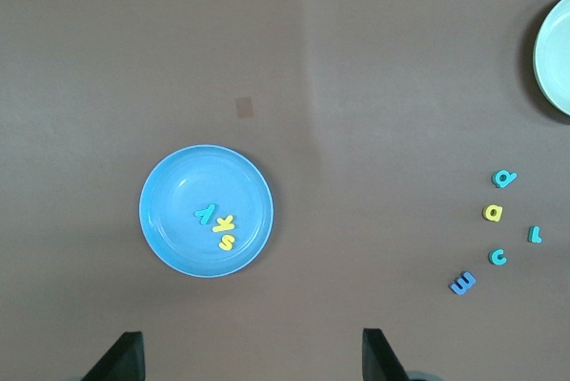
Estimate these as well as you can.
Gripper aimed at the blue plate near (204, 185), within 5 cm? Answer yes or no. No.
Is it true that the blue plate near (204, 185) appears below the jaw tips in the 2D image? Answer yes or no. No.
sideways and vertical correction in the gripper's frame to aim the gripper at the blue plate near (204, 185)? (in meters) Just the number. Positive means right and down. -0.102, -0.044
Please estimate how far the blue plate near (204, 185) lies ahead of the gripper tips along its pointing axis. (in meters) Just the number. 0.401
